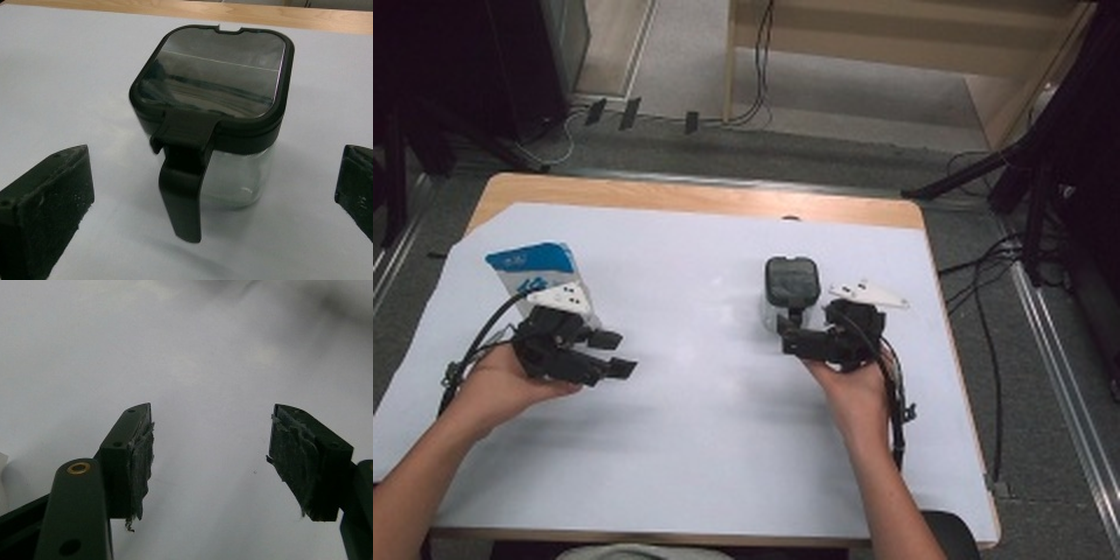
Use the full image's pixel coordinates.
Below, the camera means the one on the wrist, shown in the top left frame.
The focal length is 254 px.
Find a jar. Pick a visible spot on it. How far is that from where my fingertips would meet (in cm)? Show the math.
Where the fingertips would meet: pixel (212, 154), depth ≈ 11.2 cm
Jar: pixel (211, 110), depth ≈ 10.6 cm
Ahead = object depth - fingertip depth = 10.6 - 11.2 = -0.6 cm
Right of the fingertips ≈ -0.1 cm
Down from the fingertips ≈ -1.9 cm
Distance = sqrt(ahead^2 + right^2 + down^2) = sqrt((-0.6)^2 + (-0.1)^2 + (-1.9)^2) = 2.0 cm
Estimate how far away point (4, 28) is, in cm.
38.4
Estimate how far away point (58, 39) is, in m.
0.343
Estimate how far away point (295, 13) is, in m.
0.340
